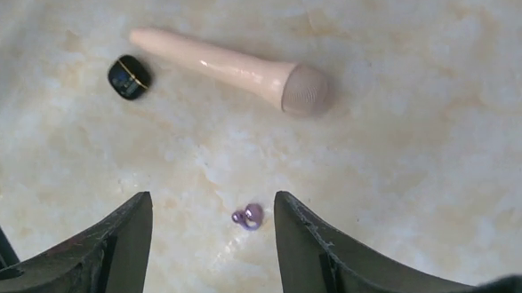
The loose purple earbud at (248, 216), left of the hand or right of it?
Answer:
Right
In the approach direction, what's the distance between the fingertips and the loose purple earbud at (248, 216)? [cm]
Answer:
12.0 centimeters
